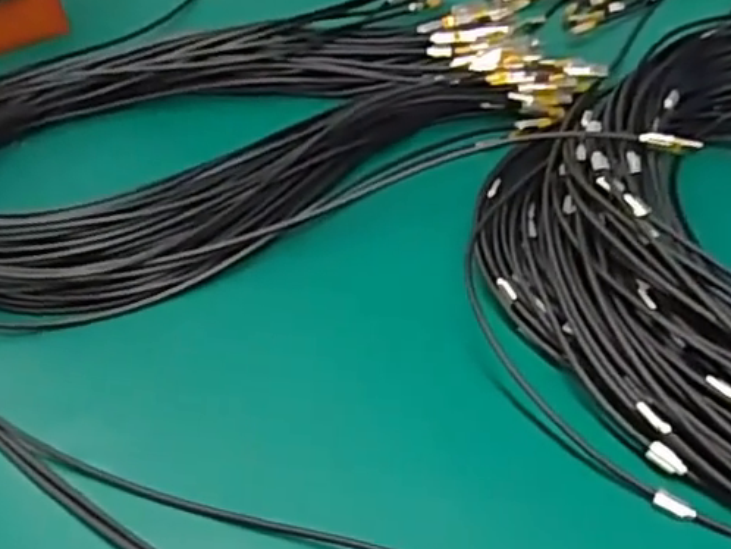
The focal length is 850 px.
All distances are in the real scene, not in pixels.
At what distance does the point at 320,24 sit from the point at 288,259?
0.714 feet

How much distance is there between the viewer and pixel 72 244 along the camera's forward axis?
485 millimetres

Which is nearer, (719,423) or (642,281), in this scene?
(719,423)

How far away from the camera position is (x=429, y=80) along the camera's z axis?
57.6 centimetres

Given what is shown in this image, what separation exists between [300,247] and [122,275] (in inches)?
4.23

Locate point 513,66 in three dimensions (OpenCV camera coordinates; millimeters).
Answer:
(100, -141, 587)

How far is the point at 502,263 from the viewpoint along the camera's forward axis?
464mm

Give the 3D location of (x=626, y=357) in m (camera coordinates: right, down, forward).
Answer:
(0.121, 0.039, 0.399)

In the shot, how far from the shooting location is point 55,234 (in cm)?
49.3

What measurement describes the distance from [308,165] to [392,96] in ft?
0.261

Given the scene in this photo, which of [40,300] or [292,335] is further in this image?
[292,335]

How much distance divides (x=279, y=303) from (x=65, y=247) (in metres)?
0.128

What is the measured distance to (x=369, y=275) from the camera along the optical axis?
521mm

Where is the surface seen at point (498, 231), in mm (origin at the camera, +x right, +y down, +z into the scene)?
(74, -24, 482)

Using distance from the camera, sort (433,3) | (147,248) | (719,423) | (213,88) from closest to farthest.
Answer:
(719,423) → (147,248) → (213,88) → (433,3)

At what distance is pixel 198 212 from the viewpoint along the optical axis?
1.652 ft

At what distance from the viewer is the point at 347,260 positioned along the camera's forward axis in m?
0.521

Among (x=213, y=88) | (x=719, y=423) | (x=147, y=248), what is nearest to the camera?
(x=719, y=423)

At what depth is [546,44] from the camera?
26.34 inches

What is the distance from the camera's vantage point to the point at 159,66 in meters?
0.614

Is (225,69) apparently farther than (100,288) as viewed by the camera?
Yes

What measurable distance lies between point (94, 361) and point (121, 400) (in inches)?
0.99

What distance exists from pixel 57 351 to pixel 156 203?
11.6 cm
